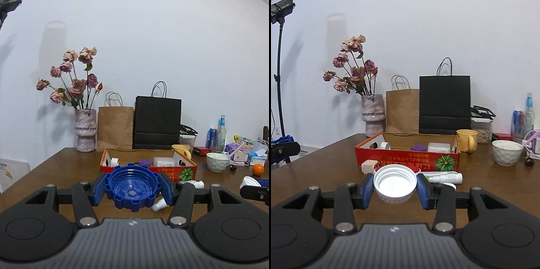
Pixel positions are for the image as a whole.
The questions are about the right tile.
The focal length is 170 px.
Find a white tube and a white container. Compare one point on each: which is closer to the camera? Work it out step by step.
White tube: at (444, 177), depth ≈ 41.4 cm
White container: at (438, 147), depth ≈ 61.7 cm
Compare the depths: 41.4 < 61.7
Closer: white tube
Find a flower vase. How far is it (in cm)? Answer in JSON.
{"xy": [372, 115], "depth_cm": 91.9}
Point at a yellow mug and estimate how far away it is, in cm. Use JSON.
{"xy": [467, 140], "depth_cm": 63.6}
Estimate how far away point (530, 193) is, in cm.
31.7
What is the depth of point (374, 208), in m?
0.343
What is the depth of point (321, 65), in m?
1.120
